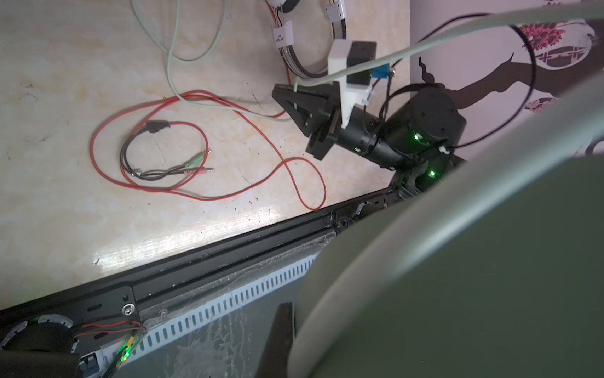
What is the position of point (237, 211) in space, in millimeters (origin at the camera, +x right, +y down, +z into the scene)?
(-120, 38, 440)

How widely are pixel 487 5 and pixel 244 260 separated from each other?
81.9 centimetres

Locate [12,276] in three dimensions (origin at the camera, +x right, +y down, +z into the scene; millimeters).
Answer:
(-349, 98, 280)

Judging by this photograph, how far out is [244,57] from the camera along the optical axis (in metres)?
0.413

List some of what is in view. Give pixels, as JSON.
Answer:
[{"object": "orange-red cable", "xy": [92, 145]}]

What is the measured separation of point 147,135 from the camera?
0.341m

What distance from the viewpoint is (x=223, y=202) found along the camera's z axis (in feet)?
1.383

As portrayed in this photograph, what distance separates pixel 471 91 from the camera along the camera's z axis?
66.3 cm

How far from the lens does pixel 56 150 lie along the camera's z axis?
287 millimetres

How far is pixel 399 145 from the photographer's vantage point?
303mm

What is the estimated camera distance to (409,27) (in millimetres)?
688

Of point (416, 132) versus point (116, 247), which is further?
point (116, 247)

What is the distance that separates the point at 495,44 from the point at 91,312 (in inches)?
38.01

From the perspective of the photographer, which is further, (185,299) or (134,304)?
(185,299)

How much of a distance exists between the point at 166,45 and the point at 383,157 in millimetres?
353

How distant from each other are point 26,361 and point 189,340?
0.226 metres

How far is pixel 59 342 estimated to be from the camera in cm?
27.7

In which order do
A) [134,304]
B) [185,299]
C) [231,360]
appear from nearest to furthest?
[134,304]
[185,299]
[231,360]
